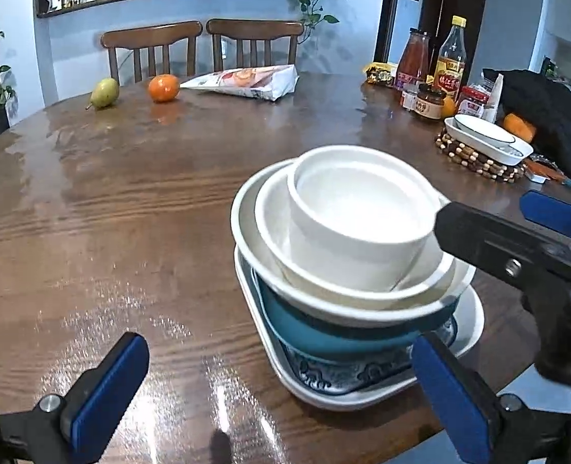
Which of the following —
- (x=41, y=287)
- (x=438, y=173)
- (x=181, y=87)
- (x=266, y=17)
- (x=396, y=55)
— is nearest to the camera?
(x=41, y=287)

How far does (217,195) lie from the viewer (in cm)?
29.3

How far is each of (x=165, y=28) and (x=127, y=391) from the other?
4.492ft

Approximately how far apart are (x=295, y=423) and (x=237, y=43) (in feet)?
4.682

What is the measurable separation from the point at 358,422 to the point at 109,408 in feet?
0.412

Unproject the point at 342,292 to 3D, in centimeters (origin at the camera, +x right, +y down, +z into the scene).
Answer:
(2.4, 2.5, 12.9)

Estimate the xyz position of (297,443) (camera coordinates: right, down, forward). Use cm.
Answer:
(0.6, 10.5, 13.2)

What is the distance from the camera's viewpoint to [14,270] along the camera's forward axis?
19.5 centimetres

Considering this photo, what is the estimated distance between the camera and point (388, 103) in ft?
2.029

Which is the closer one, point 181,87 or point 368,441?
point 368,441

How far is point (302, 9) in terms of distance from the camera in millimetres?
1234

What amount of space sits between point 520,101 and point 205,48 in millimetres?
1284

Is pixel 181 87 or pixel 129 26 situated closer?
pixel 181 87

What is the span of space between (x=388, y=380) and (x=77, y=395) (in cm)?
14.8

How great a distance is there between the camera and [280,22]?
1.164 m

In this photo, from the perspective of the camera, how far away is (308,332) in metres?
0.138

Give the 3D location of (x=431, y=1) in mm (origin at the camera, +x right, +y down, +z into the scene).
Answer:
(1636, -2618, 2559)

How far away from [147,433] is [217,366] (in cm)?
5.6

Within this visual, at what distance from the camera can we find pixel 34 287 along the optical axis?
18.6 centimetres

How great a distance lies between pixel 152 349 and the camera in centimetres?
16.6

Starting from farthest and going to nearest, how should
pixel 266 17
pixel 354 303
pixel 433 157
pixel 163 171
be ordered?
pixel 266 17
pixel 433 157
pixel 163 171
pixel 354 303

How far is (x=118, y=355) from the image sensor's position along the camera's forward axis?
0.282 ft

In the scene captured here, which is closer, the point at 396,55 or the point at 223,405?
the point at 223,405
